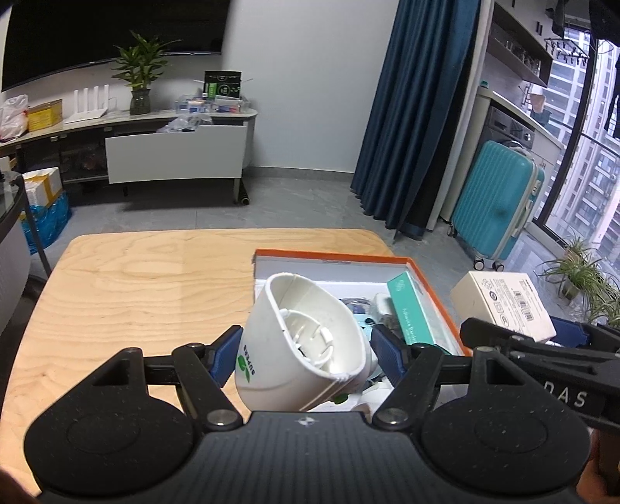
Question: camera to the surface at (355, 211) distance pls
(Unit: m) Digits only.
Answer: 1.448

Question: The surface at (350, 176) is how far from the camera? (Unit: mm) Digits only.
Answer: 1740

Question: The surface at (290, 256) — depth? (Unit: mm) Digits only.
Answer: 325

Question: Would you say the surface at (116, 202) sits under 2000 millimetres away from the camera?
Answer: Yes.

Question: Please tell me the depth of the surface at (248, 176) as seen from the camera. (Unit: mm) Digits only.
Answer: 1560

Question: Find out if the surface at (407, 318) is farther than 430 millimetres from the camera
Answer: No.

